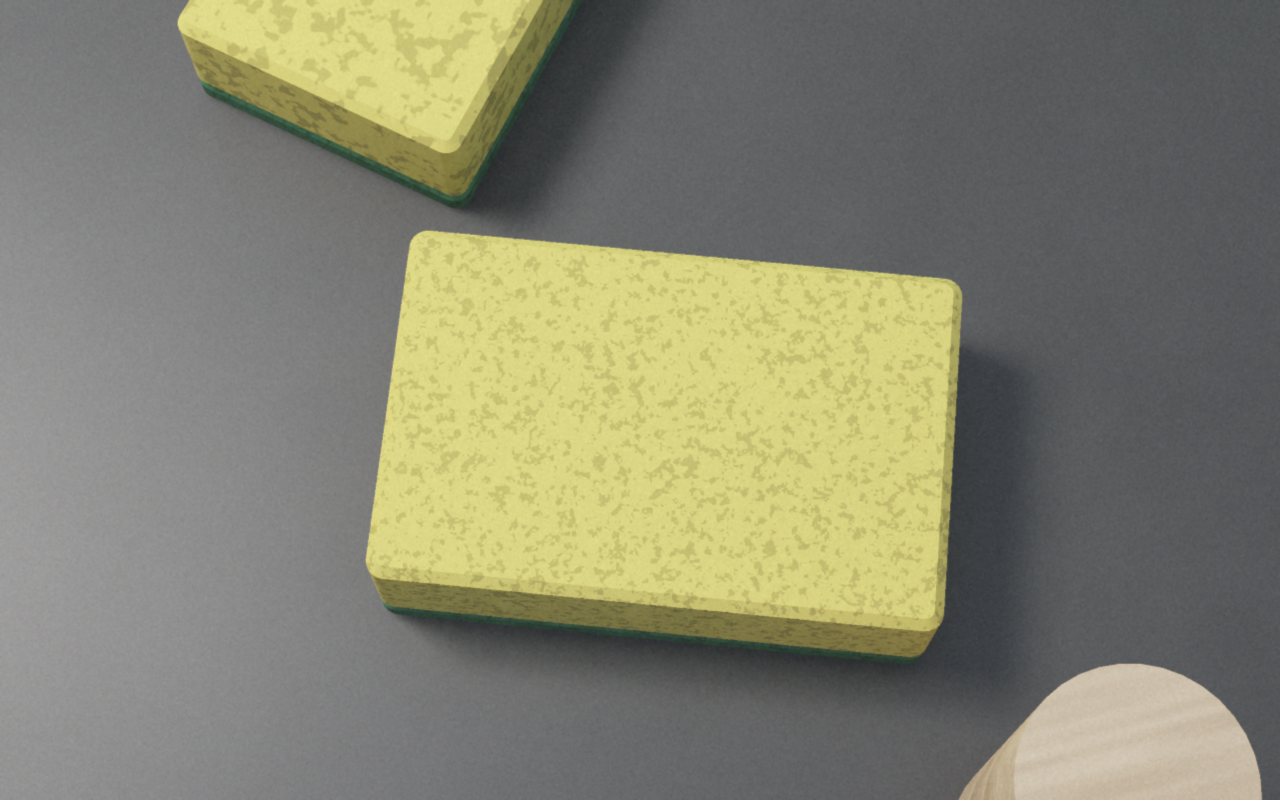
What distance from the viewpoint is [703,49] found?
51.0 centimetres

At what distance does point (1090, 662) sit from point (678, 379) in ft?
0.340

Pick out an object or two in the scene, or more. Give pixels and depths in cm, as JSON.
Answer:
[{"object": "sponge", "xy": [669, 447], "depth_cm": 44.5}]

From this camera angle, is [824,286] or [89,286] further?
[89,286]

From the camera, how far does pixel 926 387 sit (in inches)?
17.69

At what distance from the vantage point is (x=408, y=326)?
0.453m

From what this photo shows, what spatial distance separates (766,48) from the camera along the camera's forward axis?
51.0 cm

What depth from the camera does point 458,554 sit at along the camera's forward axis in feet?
1.438

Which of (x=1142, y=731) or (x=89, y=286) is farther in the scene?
(x=89, y=286)

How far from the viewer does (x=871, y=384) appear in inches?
17.70

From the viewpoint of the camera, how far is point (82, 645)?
46.7cm

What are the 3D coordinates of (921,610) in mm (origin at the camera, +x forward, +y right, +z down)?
(435, 54, 40)

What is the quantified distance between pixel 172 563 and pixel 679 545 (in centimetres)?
10.9

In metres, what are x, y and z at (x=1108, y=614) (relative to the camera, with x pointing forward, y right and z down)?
(0.470, 0.096, 0.044)

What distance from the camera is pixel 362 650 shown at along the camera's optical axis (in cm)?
46.7

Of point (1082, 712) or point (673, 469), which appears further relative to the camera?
point (673, 469)

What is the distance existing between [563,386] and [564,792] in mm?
82

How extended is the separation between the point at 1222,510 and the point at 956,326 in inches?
2.88
